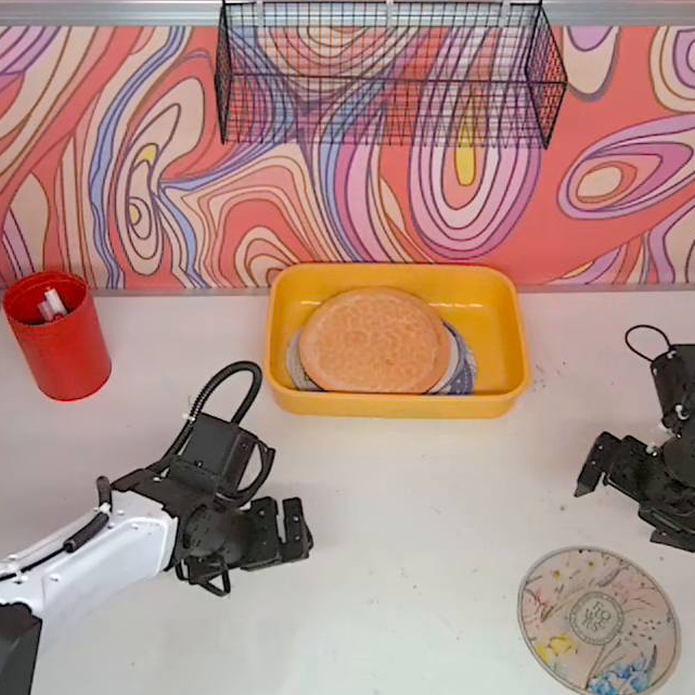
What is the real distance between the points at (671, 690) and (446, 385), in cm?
45.3
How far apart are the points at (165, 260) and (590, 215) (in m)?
0.641
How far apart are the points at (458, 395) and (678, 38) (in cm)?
52.0
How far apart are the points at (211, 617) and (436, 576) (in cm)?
26.5
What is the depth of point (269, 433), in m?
1.103
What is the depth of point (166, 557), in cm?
63.4
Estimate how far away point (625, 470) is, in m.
0.817
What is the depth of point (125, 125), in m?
1.054
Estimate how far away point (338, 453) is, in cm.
105.5
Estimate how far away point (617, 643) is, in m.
0.884
